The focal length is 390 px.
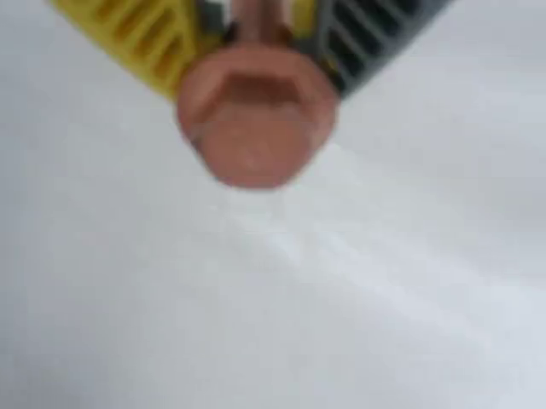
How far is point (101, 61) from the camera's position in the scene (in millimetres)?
178

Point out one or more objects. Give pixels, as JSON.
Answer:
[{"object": "copper bolt", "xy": [257, 119]}]
